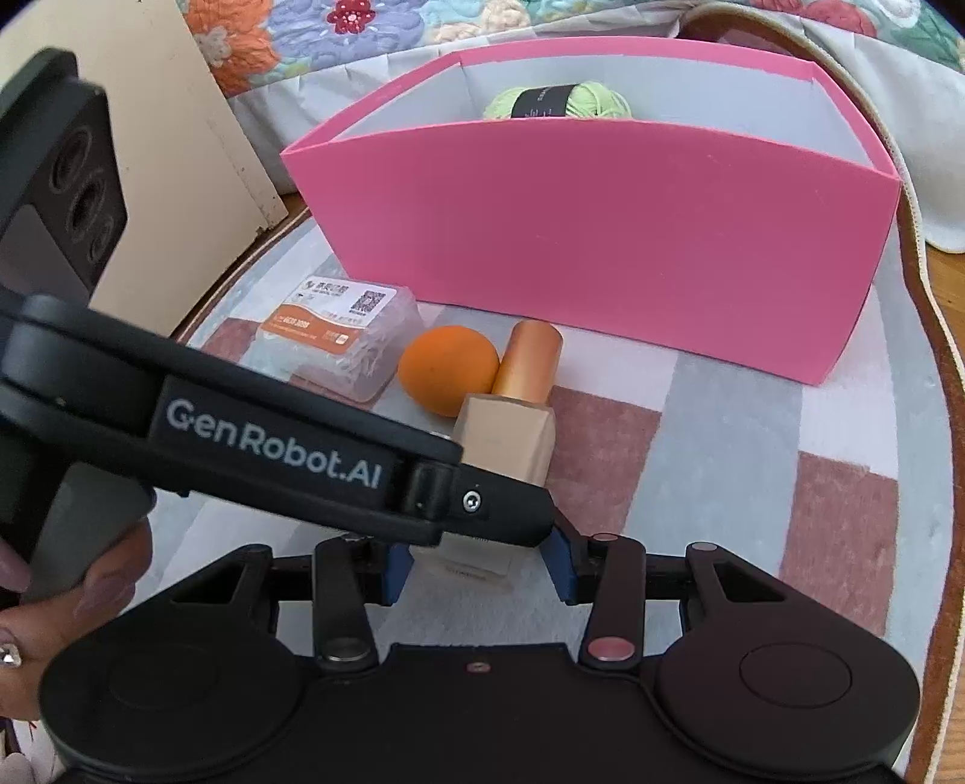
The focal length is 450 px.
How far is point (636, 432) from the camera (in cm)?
18.2
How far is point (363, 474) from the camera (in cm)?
8.0
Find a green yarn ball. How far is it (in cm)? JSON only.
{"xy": [557, 100], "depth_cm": 23.6}
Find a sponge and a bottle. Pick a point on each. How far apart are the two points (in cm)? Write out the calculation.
Sponge: pixel (449, 368), depth ≈ 18.6 cm
Bottle: pixel (506, 435), depth ≈ 14.4 cm
Offset in the image plane ≈ 3.4 cm
Depth offset = 18.6 - 14.4 = 4.2 cm
Total distance = √(offset in the image plane² + depth offset²) = √(3.4² + 4.2²) = 5.4 cm
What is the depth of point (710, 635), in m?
0.06
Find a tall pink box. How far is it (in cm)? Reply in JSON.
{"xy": [603, 229], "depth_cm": 15.6}
